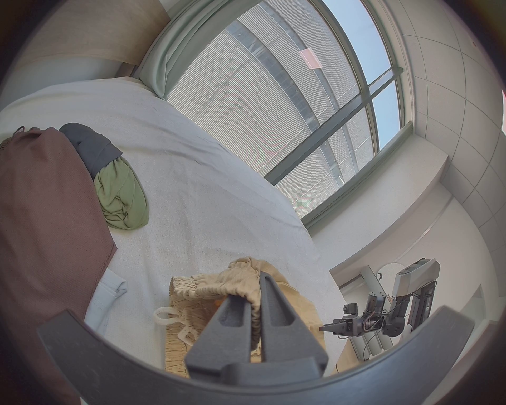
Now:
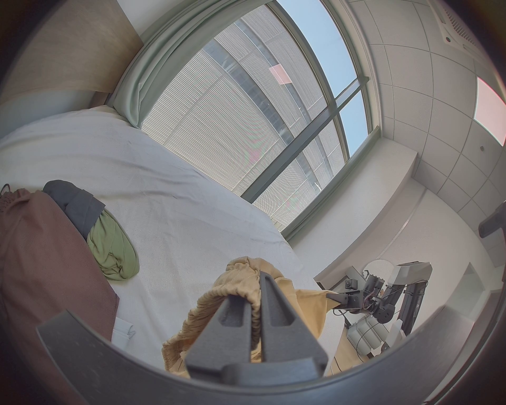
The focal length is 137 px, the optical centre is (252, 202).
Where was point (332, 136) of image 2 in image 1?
[363, 125]
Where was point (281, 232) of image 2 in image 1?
[301, 219]
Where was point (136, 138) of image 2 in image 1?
[162, 107]
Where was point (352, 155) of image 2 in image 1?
[381, 149]
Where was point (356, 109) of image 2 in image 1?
[390, 100]
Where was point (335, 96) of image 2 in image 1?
[368, 83]
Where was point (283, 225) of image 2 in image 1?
[302, 214]
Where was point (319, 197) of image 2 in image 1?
[344, 188]
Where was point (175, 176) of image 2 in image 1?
[199, 145]
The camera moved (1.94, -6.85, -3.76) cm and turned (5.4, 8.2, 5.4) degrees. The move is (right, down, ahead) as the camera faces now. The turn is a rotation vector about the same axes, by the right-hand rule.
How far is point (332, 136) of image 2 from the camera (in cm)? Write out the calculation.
Match in image 1: (363, 125)
Lens distortion: too large to triangulate
Depth ≈ 164.9 cm
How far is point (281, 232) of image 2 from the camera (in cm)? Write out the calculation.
Match in image 1: (301, 219)
Lens distortion: small
Corrected for the turn = (301, 219) rotated by (-5.4, -8.2, -5.4) degrees = (282, 228)
Shift in y = 228 - 232 = -4 px, too small to triangulate
Depth ≈ 212.9 cm
